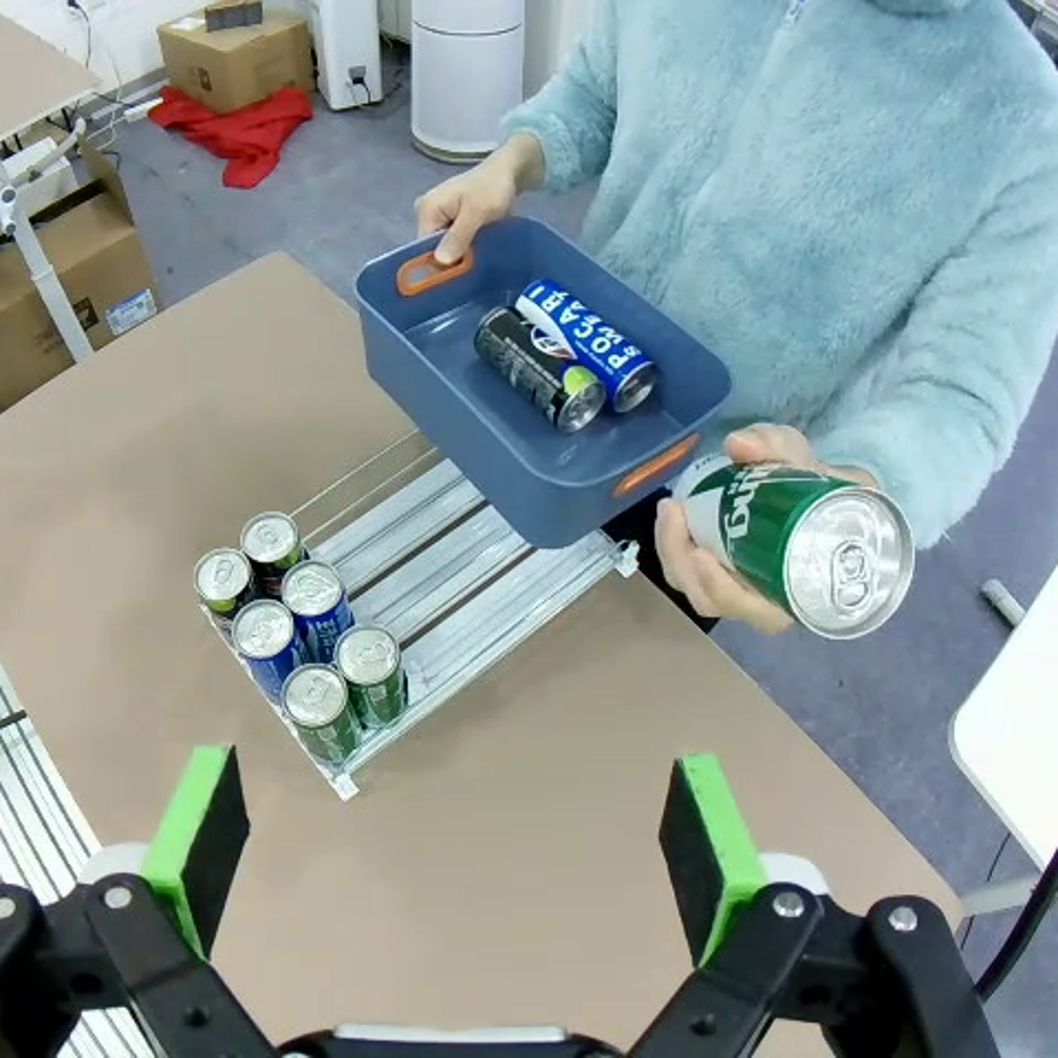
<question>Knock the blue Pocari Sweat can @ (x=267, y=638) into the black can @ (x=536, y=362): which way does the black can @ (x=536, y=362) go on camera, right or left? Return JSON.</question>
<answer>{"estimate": "right"}</answer>
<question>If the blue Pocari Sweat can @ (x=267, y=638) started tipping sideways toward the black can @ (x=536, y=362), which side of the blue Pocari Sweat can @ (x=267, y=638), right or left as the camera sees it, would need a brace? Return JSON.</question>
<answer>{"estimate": "right"}</answer>
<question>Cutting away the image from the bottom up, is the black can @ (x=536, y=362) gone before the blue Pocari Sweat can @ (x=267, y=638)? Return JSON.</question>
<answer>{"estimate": "no"}</answer>
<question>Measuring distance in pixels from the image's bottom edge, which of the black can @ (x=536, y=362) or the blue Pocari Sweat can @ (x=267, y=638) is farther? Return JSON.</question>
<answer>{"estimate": "the black can"}</answer>
